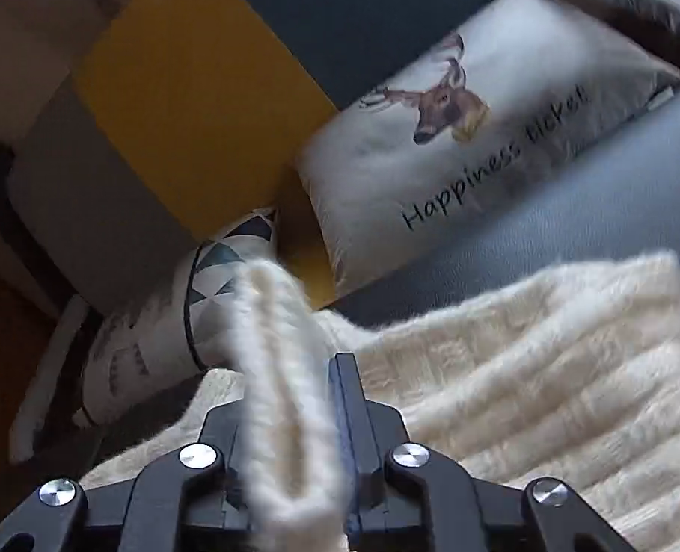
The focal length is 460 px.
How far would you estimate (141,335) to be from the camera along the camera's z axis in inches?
29.02

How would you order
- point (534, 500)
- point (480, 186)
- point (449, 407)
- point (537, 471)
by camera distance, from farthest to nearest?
1. point (480, 186)
2. point (449, 407)
3. point (537, 471)
4. point (534, 500)

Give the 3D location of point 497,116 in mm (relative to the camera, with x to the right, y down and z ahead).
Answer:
(192, -187, 507)

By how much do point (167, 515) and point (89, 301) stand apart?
112.7cm

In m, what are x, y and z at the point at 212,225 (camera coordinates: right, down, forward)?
(-0.250, -0.099, 0.876)

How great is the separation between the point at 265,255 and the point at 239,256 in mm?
47

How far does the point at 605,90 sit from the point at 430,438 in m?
0.480

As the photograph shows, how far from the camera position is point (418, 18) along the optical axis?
0.658m

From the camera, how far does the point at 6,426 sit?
110.0cm

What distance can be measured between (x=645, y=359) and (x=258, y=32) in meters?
0.739

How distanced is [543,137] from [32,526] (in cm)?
56.5

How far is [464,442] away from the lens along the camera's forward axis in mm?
180

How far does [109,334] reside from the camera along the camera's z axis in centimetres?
83.6

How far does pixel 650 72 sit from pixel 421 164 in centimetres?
32.9

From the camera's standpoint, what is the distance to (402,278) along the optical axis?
307 millimetres

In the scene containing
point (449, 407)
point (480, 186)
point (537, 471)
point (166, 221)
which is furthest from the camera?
point (166, 221)

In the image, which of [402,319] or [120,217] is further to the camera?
[120,217]

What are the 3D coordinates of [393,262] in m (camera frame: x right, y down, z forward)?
(0.066, -0.016, 0.573)

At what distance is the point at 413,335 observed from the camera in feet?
0.736

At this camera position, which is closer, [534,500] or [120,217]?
[534,500]

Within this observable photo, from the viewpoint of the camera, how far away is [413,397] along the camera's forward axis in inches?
8.37

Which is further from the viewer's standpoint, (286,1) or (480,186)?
(286,1)

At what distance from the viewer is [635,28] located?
41.1 cm
